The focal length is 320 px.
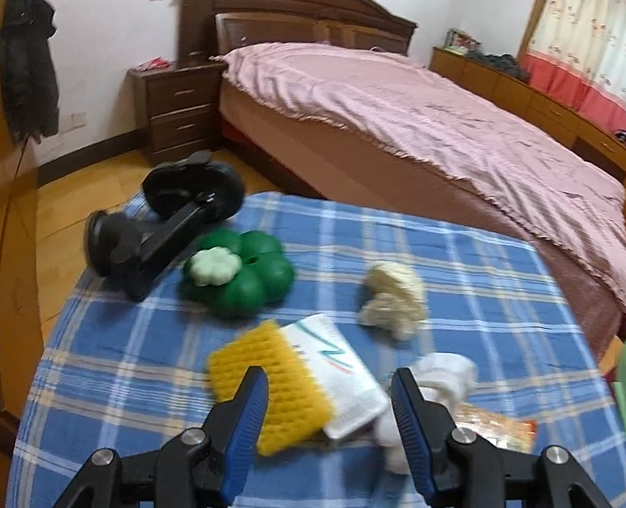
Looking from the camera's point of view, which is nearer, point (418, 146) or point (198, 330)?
point (198, 330)

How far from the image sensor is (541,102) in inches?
85.44

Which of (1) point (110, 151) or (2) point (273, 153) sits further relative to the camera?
(1) point (110, 151)

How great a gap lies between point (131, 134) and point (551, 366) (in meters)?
2.063

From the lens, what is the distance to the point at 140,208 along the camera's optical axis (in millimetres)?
342

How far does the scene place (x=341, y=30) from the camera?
1957mm

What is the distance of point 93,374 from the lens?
0.191m

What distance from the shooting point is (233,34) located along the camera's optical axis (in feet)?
4.973

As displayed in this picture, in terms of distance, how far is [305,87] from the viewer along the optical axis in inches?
47.16

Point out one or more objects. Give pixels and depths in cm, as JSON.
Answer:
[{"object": "crumpled paper ball", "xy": [393, 300], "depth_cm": 24.6}, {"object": "orange wrapper", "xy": [501, 426], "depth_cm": 17.9}, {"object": "nightstand", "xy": [180, 103], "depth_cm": 140.0}, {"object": "blue plaid table", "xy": [138, 365], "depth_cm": 20.6}, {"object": "white packet", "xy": [338, 371], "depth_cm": 20.5}, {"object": "green flower-shaped toy", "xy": [240, 273], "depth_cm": 25.0}]

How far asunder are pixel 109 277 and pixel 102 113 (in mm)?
1721

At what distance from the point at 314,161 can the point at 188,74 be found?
83.7cm

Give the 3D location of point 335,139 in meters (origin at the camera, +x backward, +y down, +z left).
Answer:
(-1.052, -0.392, -0.072)

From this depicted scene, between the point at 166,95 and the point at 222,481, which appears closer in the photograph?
the point at 222,481

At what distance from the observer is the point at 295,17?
1.710m

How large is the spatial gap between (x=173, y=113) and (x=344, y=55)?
106.9cm

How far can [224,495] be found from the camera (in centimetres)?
5.5

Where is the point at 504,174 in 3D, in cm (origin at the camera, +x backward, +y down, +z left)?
(-77.0, -23.7, -52.6)
